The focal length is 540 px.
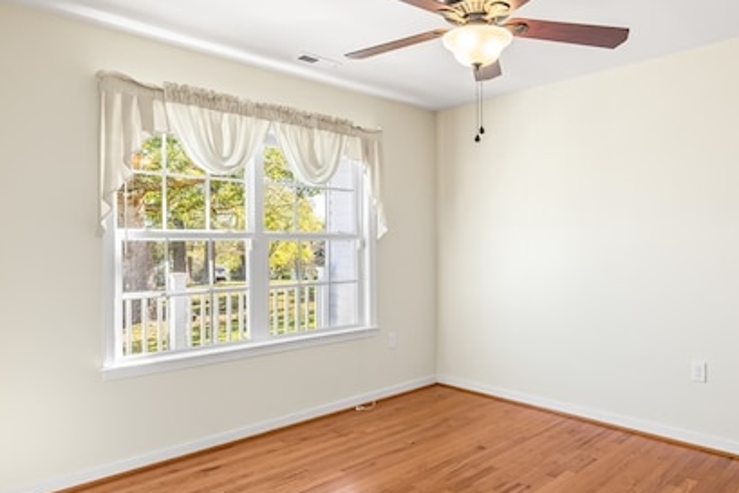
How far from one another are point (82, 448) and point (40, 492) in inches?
10.0

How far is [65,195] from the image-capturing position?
121 inches

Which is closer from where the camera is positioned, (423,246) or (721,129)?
(721,129)

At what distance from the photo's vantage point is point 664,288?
11.2 ft

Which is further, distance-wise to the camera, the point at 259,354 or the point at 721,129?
the point at 259,354

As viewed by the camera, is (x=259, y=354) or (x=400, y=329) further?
(x=400, y=329)

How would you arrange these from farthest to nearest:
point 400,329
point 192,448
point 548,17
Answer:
point 400,329 > point 192,448 > point 548,17

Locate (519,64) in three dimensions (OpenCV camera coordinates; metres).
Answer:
(1.03, -1.24, 3.58)

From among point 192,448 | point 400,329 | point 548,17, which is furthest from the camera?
point 400,329

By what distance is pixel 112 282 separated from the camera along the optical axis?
10.6ft

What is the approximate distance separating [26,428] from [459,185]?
3.44 metres

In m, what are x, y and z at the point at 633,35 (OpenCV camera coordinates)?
(1.56, -1.25, 3.03)

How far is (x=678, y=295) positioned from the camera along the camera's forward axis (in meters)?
3.33

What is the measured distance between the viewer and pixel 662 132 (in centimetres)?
341

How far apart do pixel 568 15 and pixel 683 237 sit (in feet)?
5.32

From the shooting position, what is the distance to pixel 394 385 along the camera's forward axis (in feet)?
15.1

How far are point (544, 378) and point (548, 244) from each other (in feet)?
3.43

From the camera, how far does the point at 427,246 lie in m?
4.87

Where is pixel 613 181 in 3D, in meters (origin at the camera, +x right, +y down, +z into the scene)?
(1.74, -0.46, 3.67)

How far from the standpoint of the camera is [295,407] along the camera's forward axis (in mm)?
3947

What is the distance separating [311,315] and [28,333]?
5.89 feet

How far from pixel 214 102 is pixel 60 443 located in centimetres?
210

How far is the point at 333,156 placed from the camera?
4.10m
